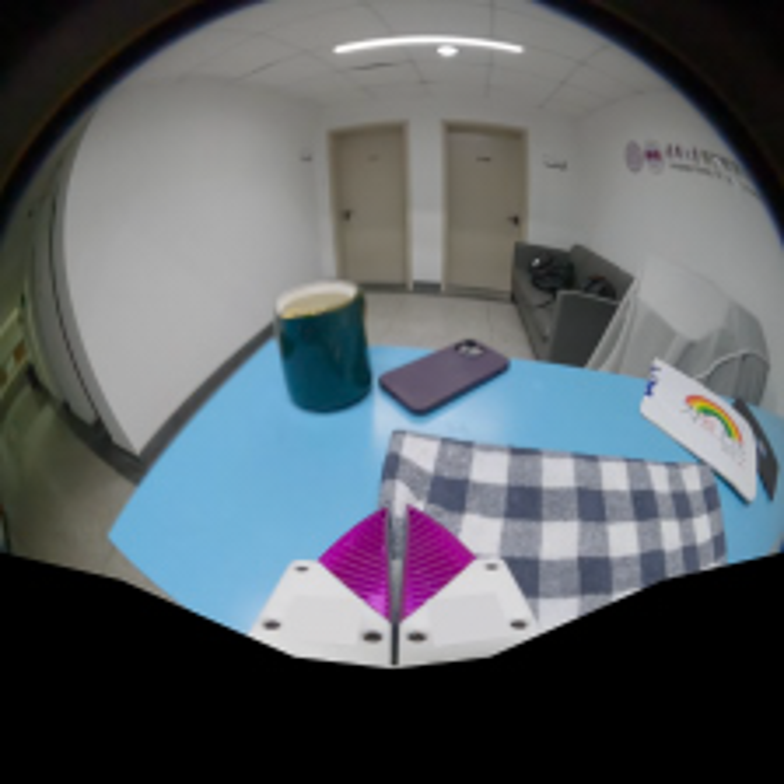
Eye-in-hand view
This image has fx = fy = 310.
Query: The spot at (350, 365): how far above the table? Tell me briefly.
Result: Measured up from the table, the spot at (350, 365) is at 0.052 m.
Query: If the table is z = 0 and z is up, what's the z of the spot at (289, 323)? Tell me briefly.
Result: Measured up from the table, the spot at (289, 323) is at 0.107 m.
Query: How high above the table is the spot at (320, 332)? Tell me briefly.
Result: Relative to the table, the height of the spot at (320, 332) is 0.096 m.
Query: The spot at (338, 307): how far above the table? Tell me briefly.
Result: Measured up from the table, the spot at (338, 307) is at 0.115 m.
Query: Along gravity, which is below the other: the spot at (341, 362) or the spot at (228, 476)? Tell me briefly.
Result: The one that's lower is the spot at (228, 476).
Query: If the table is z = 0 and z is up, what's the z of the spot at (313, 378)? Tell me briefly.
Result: The spot at (313, 378) is 0.048 m above the table.
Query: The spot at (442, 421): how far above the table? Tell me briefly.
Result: Measured up from the table, the spot at (442, 421) is at 0.000 m.
